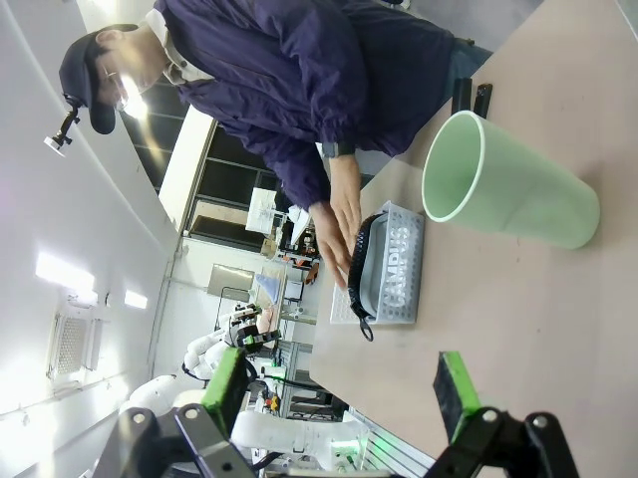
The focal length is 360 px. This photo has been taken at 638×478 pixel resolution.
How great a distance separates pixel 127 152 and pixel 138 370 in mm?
3024

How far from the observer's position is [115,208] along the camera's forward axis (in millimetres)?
3359

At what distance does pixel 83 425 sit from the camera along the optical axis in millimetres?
2687

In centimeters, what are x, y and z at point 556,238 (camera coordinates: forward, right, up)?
(26.6, 20.4, 0.8)

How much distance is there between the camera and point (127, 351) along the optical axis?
4.041 meters

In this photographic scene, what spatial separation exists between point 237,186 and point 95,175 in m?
3.527

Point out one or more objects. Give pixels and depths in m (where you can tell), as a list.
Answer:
- slim black stapler (483, 101): 0.470 m
- pale green cup (503, 192): 0.226 m
- white lattice basket (344, 309)

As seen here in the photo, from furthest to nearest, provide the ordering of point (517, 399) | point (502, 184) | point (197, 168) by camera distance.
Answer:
1. point (197, 168)
2. point (517, 399)
3. point (502, 184)

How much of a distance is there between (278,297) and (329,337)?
1.426 m

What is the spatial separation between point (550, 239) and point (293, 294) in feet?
17.967

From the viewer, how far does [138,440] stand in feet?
0.266

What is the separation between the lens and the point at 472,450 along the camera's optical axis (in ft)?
0.261

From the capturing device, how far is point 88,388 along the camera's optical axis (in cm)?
286.3

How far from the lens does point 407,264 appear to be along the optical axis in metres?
0.596

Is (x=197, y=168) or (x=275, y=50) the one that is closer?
(x=275, y=50)

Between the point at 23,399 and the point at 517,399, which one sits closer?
the point at 517,399

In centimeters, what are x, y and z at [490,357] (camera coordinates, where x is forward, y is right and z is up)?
(37.9, 20.1, -12.9)

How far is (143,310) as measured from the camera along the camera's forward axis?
15.244 ft
